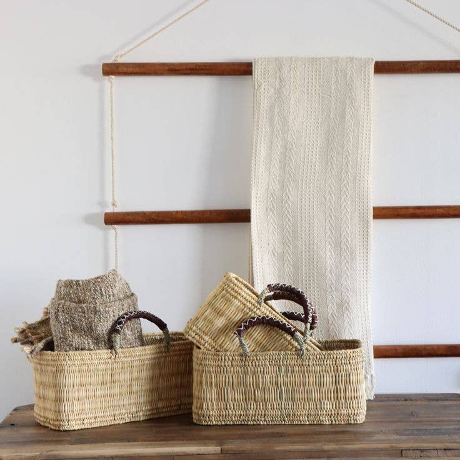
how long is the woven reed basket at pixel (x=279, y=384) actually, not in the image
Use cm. 36 centimetres.
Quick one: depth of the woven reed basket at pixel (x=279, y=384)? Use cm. 196 centimetres.
